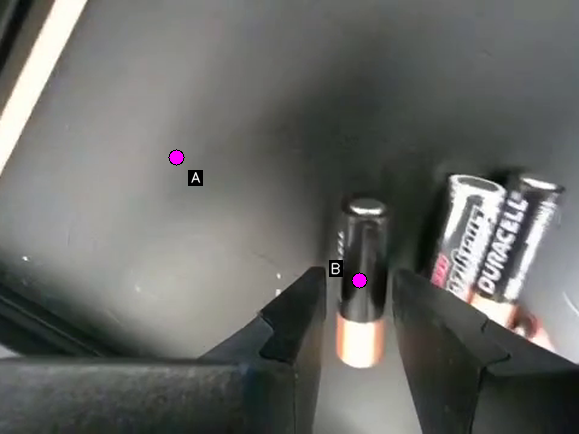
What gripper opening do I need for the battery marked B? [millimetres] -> About 13 millimeters.
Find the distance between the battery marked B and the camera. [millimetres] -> About 103 millimeters.
